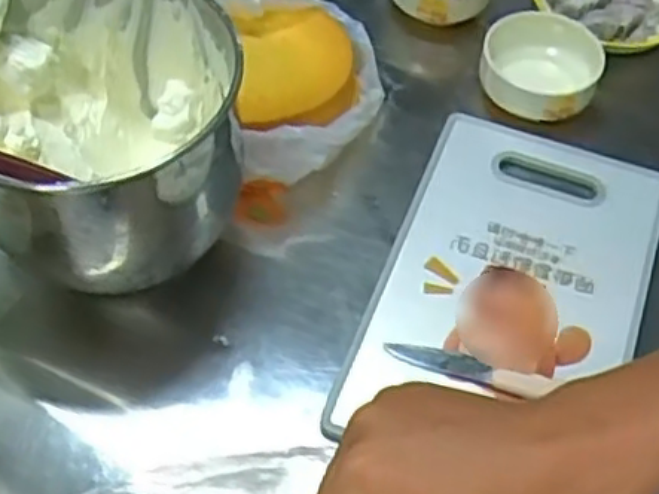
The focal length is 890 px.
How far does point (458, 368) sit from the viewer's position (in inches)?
29.15

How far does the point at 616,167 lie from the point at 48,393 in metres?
0.593

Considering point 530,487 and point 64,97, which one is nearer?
point 530,487

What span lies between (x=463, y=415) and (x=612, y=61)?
70.4cm

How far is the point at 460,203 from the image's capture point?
0.836 metres

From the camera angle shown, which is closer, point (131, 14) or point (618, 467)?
point (618, 467)

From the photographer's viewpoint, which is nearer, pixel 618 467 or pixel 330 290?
pixel 618 467

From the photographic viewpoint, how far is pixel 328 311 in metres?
0.779

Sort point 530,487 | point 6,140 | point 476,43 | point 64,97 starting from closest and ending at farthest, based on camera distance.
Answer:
point 530,487 → point 6,140 → point 64,97 → point 476,43

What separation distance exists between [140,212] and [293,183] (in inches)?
7.95

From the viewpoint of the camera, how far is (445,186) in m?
0.847

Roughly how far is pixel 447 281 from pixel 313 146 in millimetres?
172

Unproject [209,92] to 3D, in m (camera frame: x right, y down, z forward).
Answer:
(-0.104, -0.133, 0.769)

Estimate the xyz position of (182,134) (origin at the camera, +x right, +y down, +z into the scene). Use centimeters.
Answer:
(-12.8, -9.7, 77.4)

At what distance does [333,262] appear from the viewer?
807 mm

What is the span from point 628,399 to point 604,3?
0.708m

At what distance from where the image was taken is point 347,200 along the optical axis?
2.818ft

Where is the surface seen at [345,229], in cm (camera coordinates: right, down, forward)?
(1.5, -1.6, 83.4)

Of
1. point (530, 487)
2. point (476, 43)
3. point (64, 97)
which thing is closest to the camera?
point (530, 487)

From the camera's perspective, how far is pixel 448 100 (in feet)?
3.097

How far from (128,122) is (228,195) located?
0.149m

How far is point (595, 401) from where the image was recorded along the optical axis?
362 millimetres

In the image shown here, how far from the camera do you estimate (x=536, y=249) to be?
81.7cm
